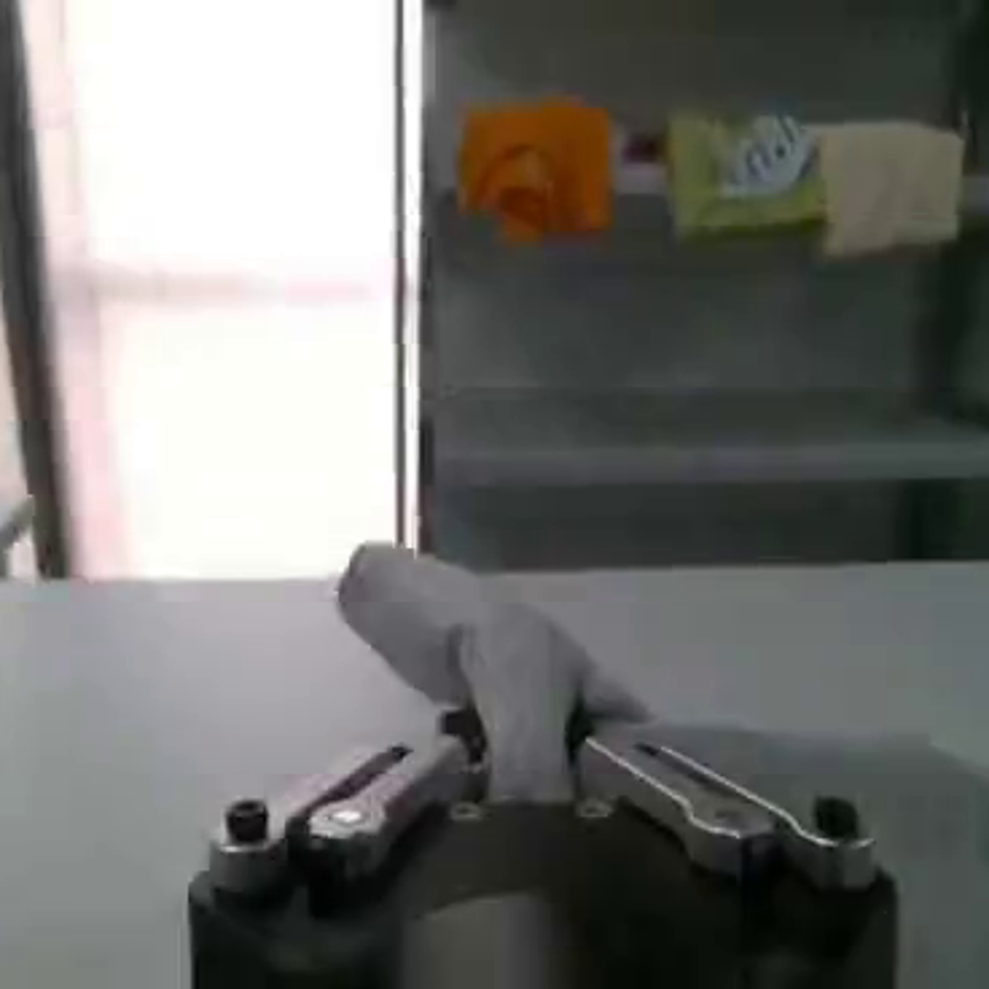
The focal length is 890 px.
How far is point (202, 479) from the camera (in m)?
1.722
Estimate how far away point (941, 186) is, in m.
1.110
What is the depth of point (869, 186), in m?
1.096
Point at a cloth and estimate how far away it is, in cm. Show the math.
Pixel: (538, 146)
Edges: (460, 170), (611, 170)
Size in pixels = 611 - 460 = 151 px
Actual size ≈ 18.0 cm
Depth = focal length · actual size / size in pixels = 890 · 18.0 / 151 = 106.1 cm
